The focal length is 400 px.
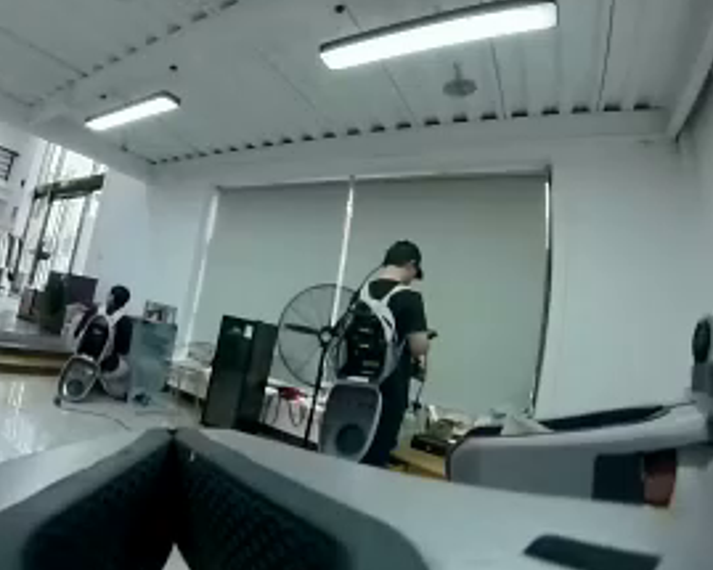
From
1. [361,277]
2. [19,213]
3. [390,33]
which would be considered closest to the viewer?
[390,33]

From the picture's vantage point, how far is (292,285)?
4.035 metres

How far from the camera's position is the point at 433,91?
2.924 m

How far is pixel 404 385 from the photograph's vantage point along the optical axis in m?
2.215

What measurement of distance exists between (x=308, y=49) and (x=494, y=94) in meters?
1.388

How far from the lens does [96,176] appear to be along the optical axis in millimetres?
4935

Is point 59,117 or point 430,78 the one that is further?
point 59,117

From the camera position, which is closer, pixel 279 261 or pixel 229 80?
pixel 229 80

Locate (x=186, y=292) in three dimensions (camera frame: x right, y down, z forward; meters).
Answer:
(-1.866, 0.120, 4.277)

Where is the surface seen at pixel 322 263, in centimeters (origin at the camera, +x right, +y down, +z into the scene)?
(-31.9, -20.0, 395.7)

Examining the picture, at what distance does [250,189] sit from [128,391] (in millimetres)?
2554

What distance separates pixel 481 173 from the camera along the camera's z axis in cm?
358.7

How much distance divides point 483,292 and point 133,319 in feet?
10.539

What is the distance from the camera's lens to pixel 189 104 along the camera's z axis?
123.00 inches

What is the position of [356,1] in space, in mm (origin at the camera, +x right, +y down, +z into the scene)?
(124, -1532, 2005)

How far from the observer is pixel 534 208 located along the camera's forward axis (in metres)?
3.458

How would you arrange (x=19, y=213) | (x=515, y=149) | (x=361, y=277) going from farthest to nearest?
1. (x=19, y=213)
2. (x=361, y=277)
3. (x=515, y=149)

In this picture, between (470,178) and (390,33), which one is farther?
(470,178)

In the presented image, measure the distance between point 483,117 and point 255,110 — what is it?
6.171 feet

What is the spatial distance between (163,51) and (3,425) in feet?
9.174

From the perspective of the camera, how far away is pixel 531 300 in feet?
11.276

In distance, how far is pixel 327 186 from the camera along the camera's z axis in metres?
4.039

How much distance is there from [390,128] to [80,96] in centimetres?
279.8
